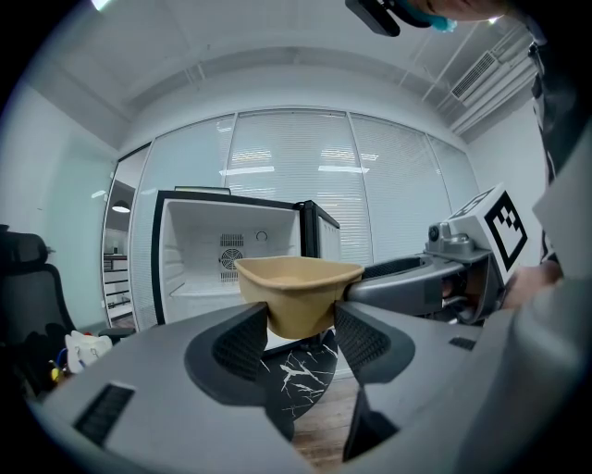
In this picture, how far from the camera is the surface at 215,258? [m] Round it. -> 0.48
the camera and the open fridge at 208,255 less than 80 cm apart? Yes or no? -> yes
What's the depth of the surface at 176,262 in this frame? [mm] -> 331
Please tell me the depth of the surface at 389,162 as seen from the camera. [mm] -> 1054
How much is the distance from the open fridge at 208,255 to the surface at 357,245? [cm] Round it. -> 90
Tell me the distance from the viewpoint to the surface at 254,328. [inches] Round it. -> 4
